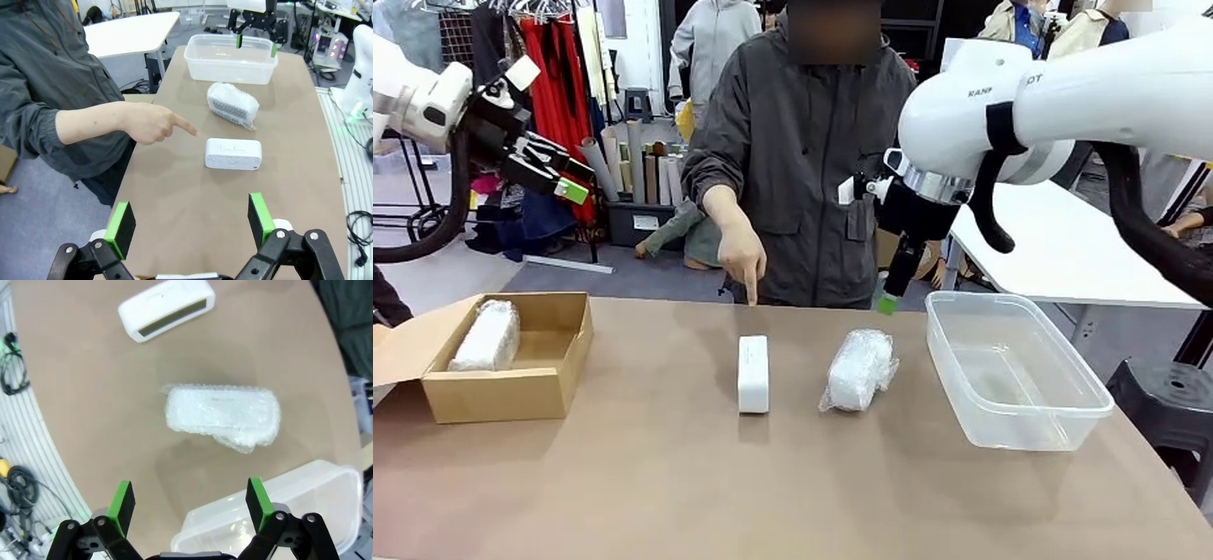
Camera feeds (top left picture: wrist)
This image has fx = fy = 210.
What's the depth to the bare white unwrapped clock at pixel (233, 154)? Reply in plain English.
Answer: Looking through the camera, the bare white unwrapped clock at pixel (233, 154) is about 47.9 cm away.
I'd like the distance from the camera to pixel (147, 160). Reply in plain English.
Answer: Measured from the camera, pixel (147, 160) is 57.4 cm away.
Give me the depth of the wrapped clock at pixel (233, 103). Reply in plain English.
Answer: Measured from the camera, the wrapped clock at pixel (233, 103) is 57.2 cm away.
Given pixel (121, 125) and pixel (260, 75), return the one farther from the camera. Reply in plain English.
Answer: Seen from the camera, of pixel (121, 125) and pixel (260, 75) the further one is pixel (260, 75).
If I'm looking through this camera, how far away is pixel (313, 135)? Reply in plain English.
Answer: The z-distance from the camera to pixel (313, 135) is 57.4 cm.
Please report the distance between the lens and pixel (218, 156). Reply in plain English.
Answer: Pixel (218, 156) sits 48.8 cm from the camera.
